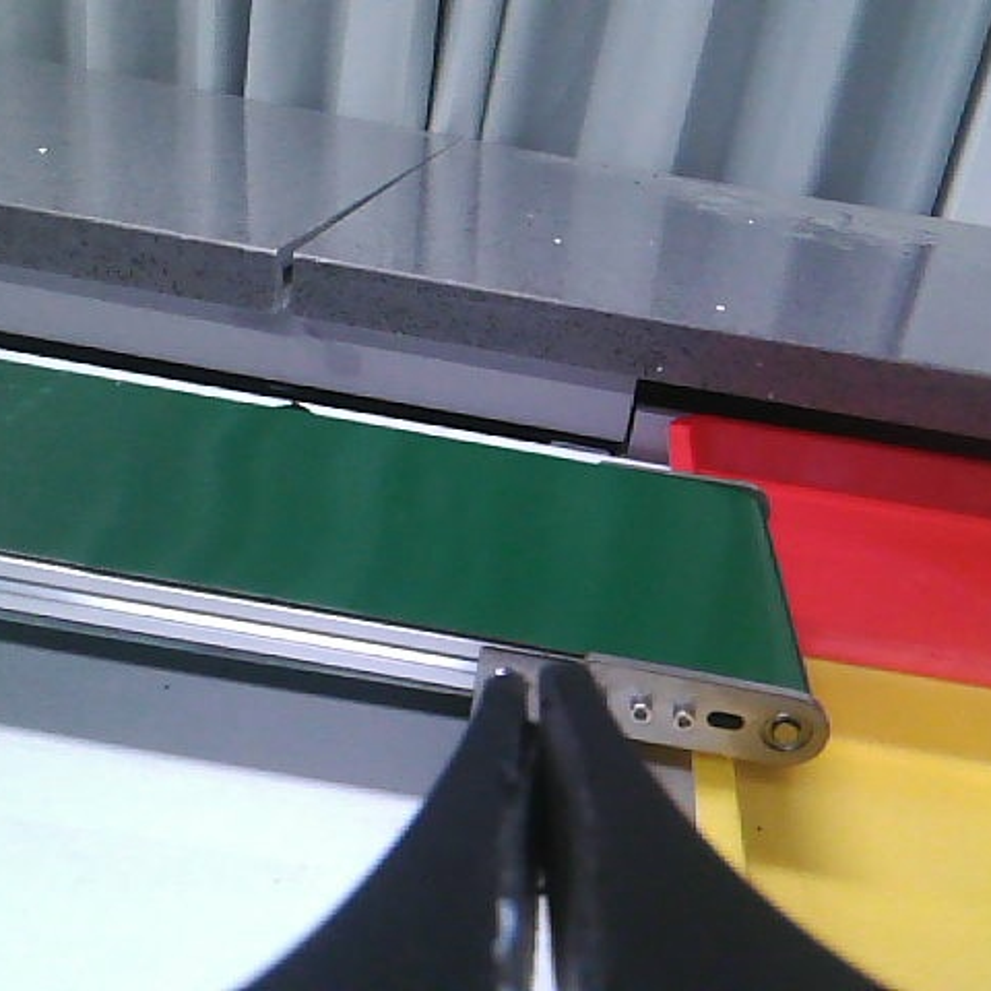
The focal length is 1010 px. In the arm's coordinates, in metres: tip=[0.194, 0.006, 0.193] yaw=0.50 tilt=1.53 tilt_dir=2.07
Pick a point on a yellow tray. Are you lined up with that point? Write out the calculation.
Yellow tray: pixel (969, 826)
Going straight down, the gripper lands: below the picture
Offset right in the picture ≈ 0.167 m
Offset up in the picture ≈ 0.200 m
Picture right, in the arm's axes = (cos(yaw), sin(yaw)) = (cos(0.50), sin(0.50)) = (0.878, 0.479)
Picture up, in the arm's axes = (-sin(yaw), cos(yaw)) = (-0.479, 0.878)
Move = offset right × picture right + offset up × picture up = 0.167 × (0.878, 0.479) + 0.200 × (-0.479, 0.878) = (0.051, 0.256) m
New position = tip + move = (0.194, 0.006) + (0.051, 0.256) = (0.245, 0.262) m
Length of the move = √(0.051² + 0.256²) = 0.261 m
Lined up (within 0.02 m)? 0.261 ≥ 0.02, so no
